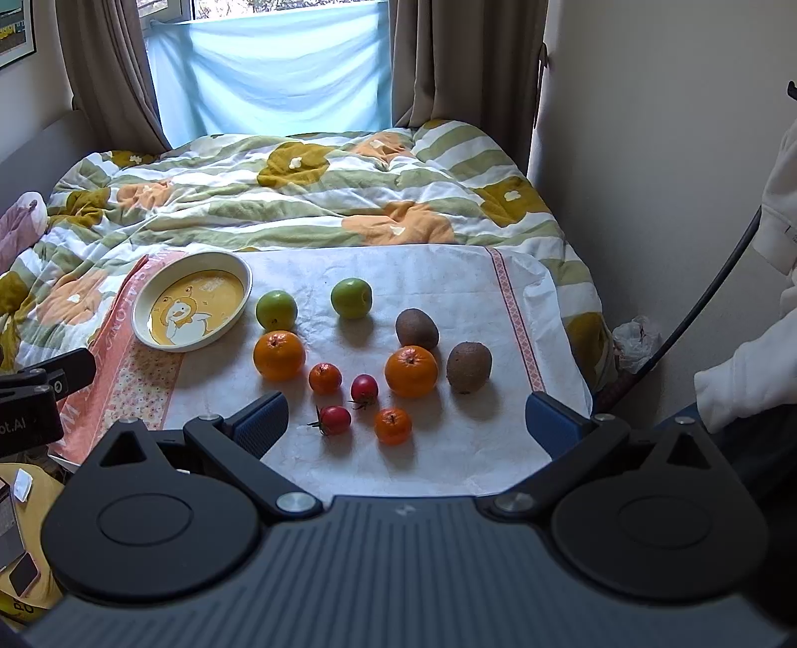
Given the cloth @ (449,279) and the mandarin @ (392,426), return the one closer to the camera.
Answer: The mandarin is closest.
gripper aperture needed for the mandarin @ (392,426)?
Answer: I'd say 3.8 cm.
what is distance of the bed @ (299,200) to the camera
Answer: It's 101.0 cm away.
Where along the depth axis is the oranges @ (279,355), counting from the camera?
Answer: The oranges @ (279,355) sits about 39.5 cm away.
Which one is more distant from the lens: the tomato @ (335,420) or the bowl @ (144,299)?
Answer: The bowl sits farther back.
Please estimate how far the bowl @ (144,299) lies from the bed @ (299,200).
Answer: About 62.2 cm apart.
